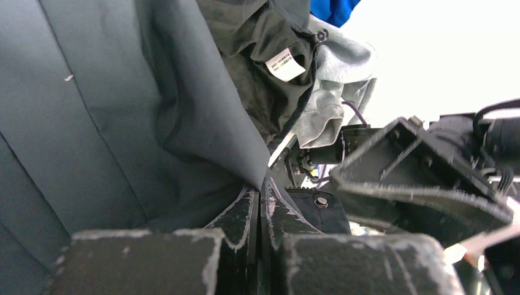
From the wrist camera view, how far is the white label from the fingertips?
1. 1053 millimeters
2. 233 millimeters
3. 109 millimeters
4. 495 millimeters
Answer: 2.
